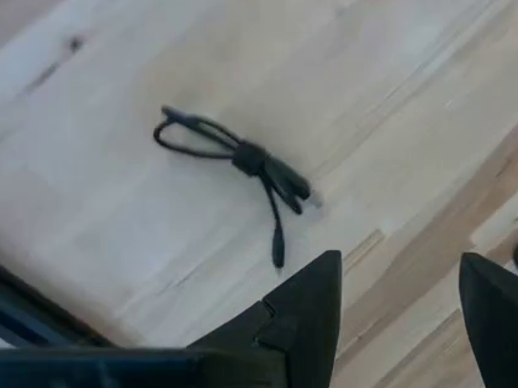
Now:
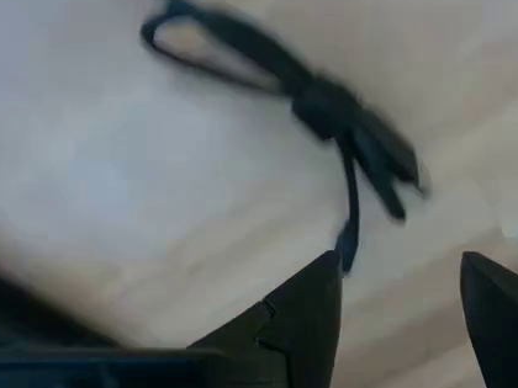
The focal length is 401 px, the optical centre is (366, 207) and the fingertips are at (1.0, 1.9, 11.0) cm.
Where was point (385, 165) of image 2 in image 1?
[291, 189]
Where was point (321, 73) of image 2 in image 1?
[244, 140]
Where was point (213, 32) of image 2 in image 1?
[190, 129]
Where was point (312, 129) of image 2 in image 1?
[243, 172]
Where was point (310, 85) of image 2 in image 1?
[238, 147]
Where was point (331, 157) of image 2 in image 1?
[257, 188]
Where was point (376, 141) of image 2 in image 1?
[282, 175]
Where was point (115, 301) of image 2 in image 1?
[128, 315]
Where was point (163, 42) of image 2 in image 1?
[163, 139]
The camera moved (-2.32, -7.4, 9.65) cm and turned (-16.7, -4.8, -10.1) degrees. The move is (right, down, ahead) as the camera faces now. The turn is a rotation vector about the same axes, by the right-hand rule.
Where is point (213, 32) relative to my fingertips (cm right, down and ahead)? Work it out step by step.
In image 1: (190, 129)
Lens distortion: small
Without the rotation = (190, 129) rotated by (16.7, 4.8, 10.1) degrees = (239, -29)
Parallax in y = -29 - 32 = -61 px
Pixels from centre = -29 - 207 = -236 px
Depth = (focal length * move down - pixels from centre * move ahead) / parallax = (401 * (-7.4) - (-236) * 9.65) / (-61) = (-2967.4 - (-2277.4)) / (-61) = -690 / (-61) = 11.3 cm
Right of the camera = (x - centre x) * depth / focal length = (213 - 366) * 11.3 / 401 = -4.3 cm
Down from the camera = (y - centre y) * depth / focal length = (32 - 207) * 11.3 / 401 = -4.9 cm
From the fingertips = (right, down, depth) - fingertips = (-4.3, -4.9, 11.3) - (1.0, 1.9, 11.0) = (-5.3, -6.8, 0.3) cm
Between the fingers? no
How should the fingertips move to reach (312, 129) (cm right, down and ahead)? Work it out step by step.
In image 1: (243, 172)
Lens distortion: small
Without the rotation = (243, 172) rotated by (16.7, 4.8, 10.1) degrees = (290, 30)
Parallax in y = 30 - 129 = -99 px
Pixels from centre = 30 - 207 = -177 px
Depth = (focal length * move down - pixels from centre * move ahead) / parallax = (401 * (-7.4) - (-177) * 9.65) / (-99) = (-2967.4 - (-1708.05)) / (-99) = -1259.35 / (-99) = 12.7 cm
Right of the camera = (x - centre x) * depth / focal length = (312 - 366) * 12.7 / 401 = -1.7 cm
Down from the camera = (y - centre y) * depth / focal length = (129 - 207) * 12.7 / 401 = -2.5 cm
From the fingertips = (right, down, depth) - fingertips = (-1.7, -2.5, 12.7) - (1.0, 1.9, 11.0) = (-2.7, -4.4, 1.7) cm
Between the fingers? no
